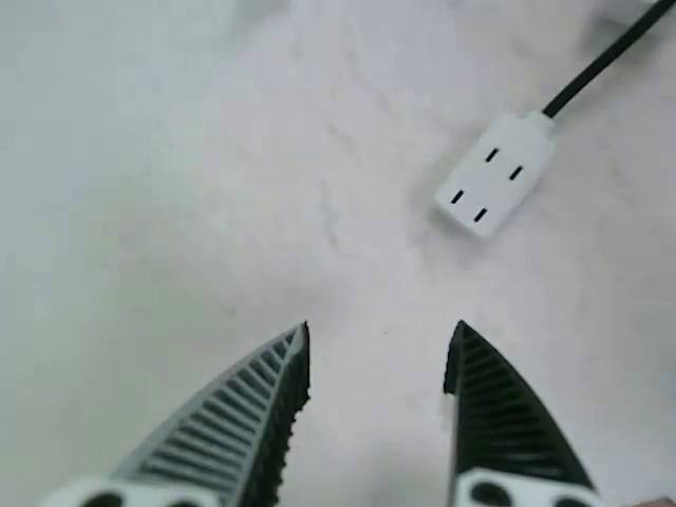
Prompt: Find the real distance, not the image one, between the spot at pixel column 137, row 244 and the spot at pixel column 356, row 463. Use cm.
Response: approx. 16.4 centimeters

Prompt: The spot at pixel column 265, row 455 is how far from the camera (cm)?
Response: approx. 8.7 centimeters

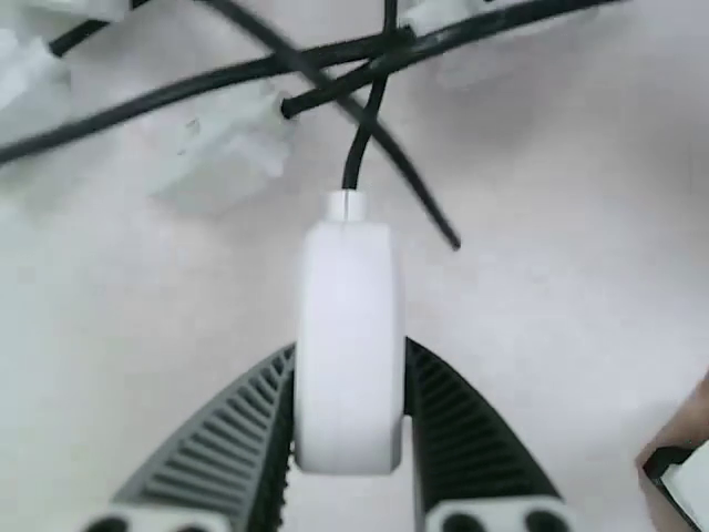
Prompt: Find the real distance, not the image one, between the spot at pixel column 599, row 480 and the spot at pixel column 57, row 53. Use cm.
Response: approx. 28.4 centimeters

Prompt: The spot at pixel column 11, row 208 is how far from the camera (cm)?
Response: approx. 19.8 centimeters

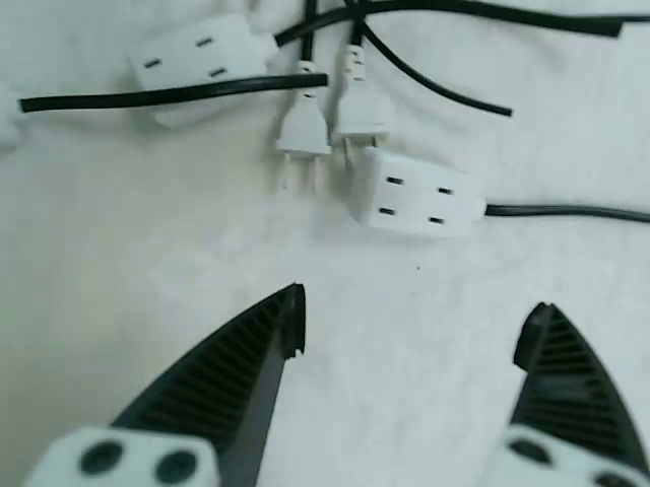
Prompt: Find the real distance, not the image one, between the spot at pixel column 228, row 358 and the spot at pixel column 561, row 379. Use cm.
Response: approx. 7.0 centimeters

Prompt: The spot at pixel column 517, row 109 is how far from the camera (cm)?
Response: approx. 20.3 centimeters

